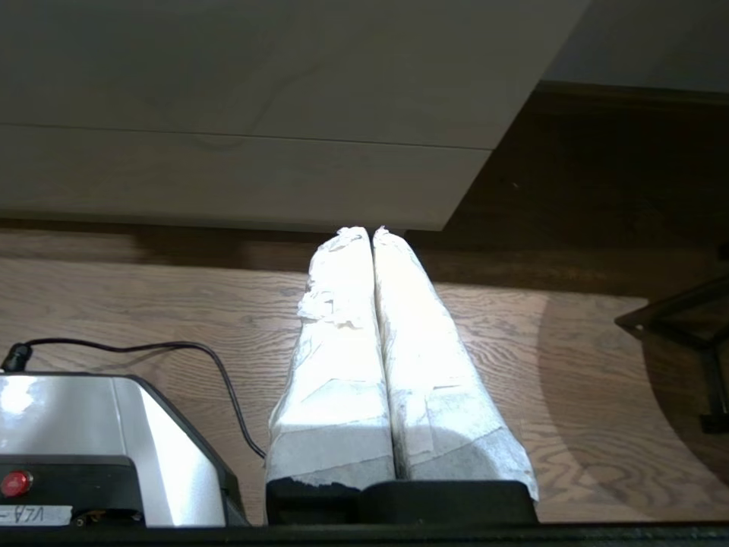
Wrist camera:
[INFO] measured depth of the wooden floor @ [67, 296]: 0.835 meters.
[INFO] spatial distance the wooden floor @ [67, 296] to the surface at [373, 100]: 0.665 meters.
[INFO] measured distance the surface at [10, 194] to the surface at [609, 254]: 1.094 meters.
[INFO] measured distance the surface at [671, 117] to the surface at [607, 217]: 0.331 meters.
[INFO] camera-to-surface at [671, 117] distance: 1.141 meters.
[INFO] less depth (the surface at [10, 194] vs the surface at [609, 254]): The surface at [10, 194].
